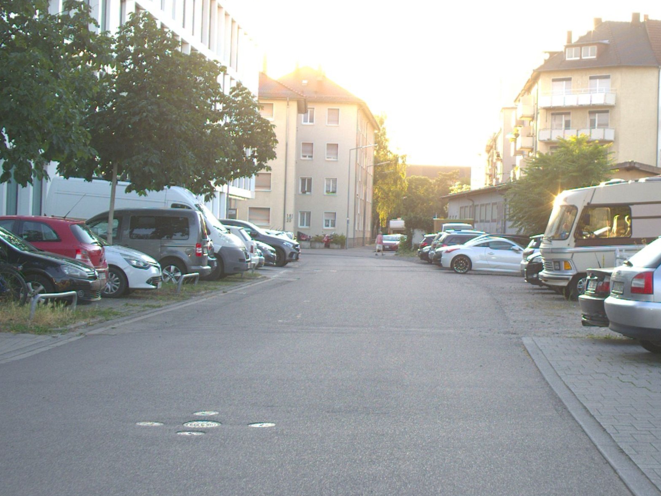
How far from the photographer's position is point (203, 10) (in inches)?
2797

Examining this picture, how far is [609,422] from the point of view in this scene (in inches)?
435

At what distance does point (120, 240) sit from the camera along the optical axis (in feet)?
95.0

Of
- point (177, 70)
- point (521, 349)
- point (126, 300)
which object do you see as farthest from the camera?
point (177, 70)

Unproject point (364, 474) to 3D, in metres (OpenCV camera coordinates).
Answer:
(0.21, 1.37, 8.80)

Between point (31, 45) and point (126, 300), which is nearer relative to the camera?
point (31, 45)

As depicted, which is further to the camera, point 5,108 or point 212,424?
point 5,108

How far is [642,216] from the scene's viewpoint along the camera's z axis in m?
31.4

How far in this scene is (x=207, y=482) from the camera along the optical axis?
8389 millimetres

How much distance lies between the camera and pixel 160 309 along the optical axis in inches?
967

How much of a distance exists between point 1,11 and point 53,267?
407cm

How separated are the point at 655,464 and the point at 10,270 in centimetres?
1405

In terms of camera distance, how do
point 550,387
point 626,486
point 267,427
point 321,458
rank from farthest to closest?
point 550,387 → point 267,427 → point 321,458 → point 626,486

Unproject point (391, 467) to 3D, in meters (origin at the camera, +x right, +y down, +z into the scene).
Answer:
(0.38, 1.36, 9.03)

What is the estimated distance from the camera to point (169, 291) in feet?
97.3

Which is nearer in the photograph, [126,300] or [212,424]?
[212,424]

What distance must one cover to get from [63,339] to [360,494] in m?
10.9

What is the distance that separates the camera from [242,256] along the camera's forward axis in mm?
38102

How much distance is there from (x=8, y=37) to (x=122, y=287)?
28.0ft

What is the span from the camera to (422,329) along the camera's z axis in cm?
2026

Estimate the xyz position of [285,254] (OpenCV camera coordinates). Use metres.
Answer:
(-1.58, 0.21, 51.17)

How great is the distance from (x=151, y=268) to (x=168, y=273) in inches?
21.2

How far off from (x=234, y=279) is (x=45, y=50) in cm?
1722
